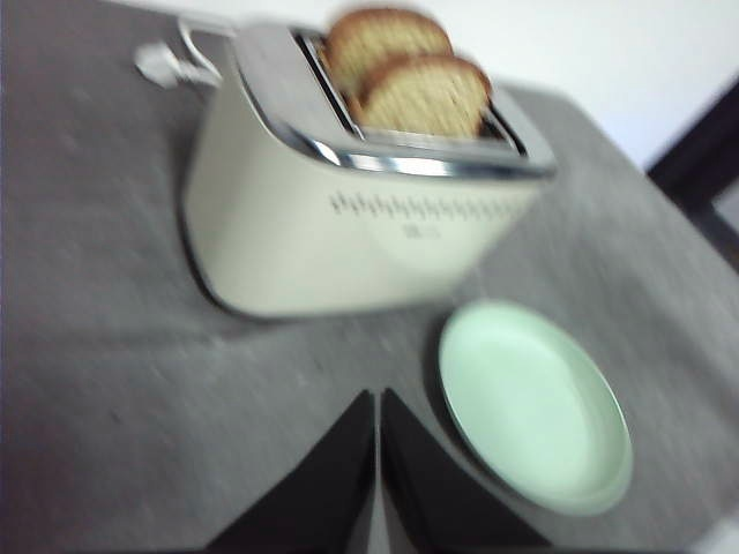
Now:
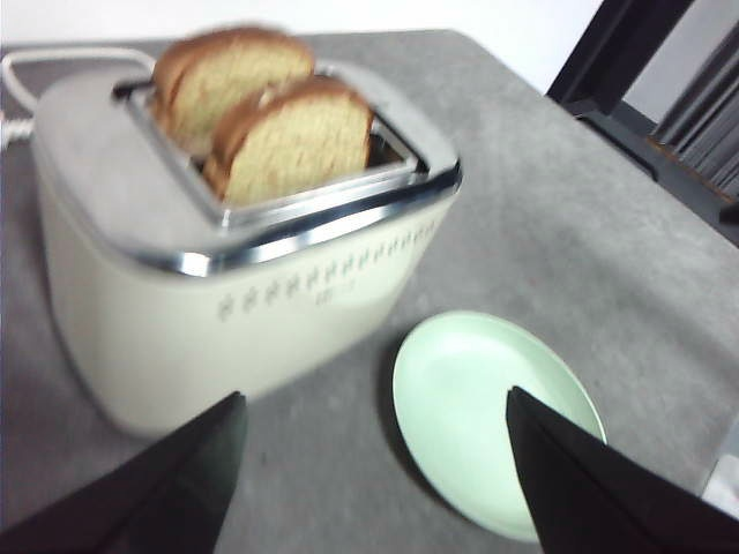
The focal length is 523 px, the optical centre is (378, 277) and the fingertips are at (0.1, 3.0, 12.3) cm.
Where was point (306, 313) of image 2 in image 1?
[395, 240]
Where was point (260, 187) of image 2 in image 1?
[385, 124]
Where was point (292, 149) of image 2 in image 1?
[419, 102]
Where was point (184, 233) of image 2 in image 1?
[326, 130]
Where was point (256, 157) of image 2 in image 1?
[390, 98]
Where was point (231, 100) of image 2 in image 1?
[381, 59]
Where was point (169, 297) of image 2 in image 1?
[303, 168]
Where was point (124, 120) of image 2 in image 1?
[299, 53]
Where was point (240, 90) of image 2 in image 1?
[390, 54]
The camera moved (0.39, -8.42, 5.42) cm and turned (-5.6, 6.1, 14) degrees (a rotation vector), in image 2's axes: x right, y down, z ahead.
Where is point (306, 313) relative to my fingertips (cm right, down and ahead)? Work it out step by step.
Match in image 1: (395, 240)
Lens distortion: small
Without the rotation = (395, 240) rotated by (5.6, -6.1, -14) degrees = (324, 192)
Shift in y = 192 - 313 = -121 px
Pixels from centre = 192 - 277 = -85 px
Depth = (focal length * move down - pixels from centre * move ahead) / shift = (523 * (-8.42) - (-85) * 5.42) / (-121) = (-4403.66 - (-460.7)) / (-121) = -3942.96 / (-121) = 32.6 cm
Right of the camera = (x - centre x) * depth / focal length = (306 - 378) * 32.6 / 523 = -4.5 cm
Down from the camera = (y - centre y) * depth / focal length = (313 - 277) * 32.6 / 523 = 2.2 cm
From the fingertips = (right, down, depth) - fingertips = (-4.5, 2.2, 32.6) - (0.1, 3.0, 12.3) = (-4.6, -0.8, 20.3) cm
Between the fingers? no
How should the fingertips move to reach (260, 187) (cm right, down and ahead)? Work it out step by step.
Match in image 1: (385, 124)
Lens distortion: small
Without the rotation = (385, 124) rotated by (5.6, -6.1, -14) degrees = (284, 76)
Shift in y = 76 - 187 = -111 px
Pixels from centre = 76 - 277 = -201 px
Depth = (focal length * move down - pixels from centre * move ahead) / shift = (523 * (-8.42) - (-201) * 5.42) / (-111) = (-4403.66 - (-1089.42)) / (-111) = -3314.24 / (-111) = 29.9 cm
Right of the camera = (x - centre x) * depth / focal length = (260 - 378) * 29.9 / 523 = -6.7 cm
Down from the camera = (y - centre y) * depth / focal length = (187 - 277) * 29.9 / 523 = -5.1 cm
From the fingertips = (right, down, depth) - fingertips = (-6.7, -5.1, 29.9) - (0.1, 3.0, 12.3) = (-6.8, -8.1, 17.6) cm
Between the fingers? no
